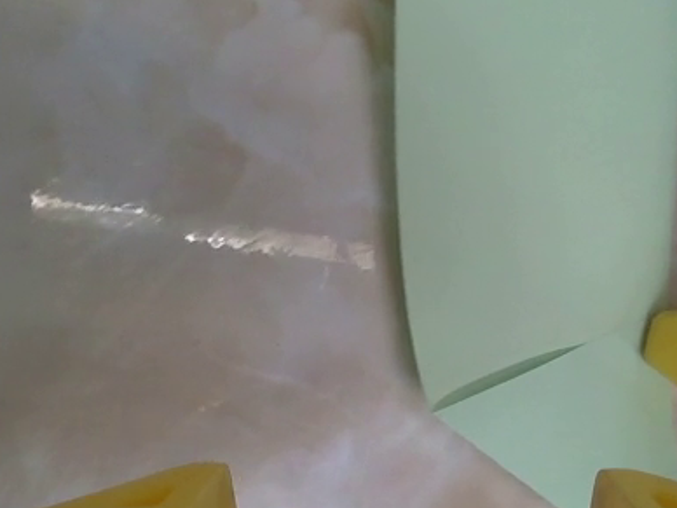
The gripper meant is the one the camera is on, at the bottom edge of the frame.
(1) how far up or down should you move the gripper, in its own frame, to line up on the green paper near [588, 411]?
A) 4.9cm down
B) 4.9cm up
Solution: A
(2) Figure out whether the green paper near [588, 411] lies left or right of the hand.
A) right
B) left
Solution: A
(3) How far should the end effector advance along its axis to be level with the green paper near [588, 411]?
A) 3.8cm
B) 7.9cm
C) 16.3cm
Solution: B
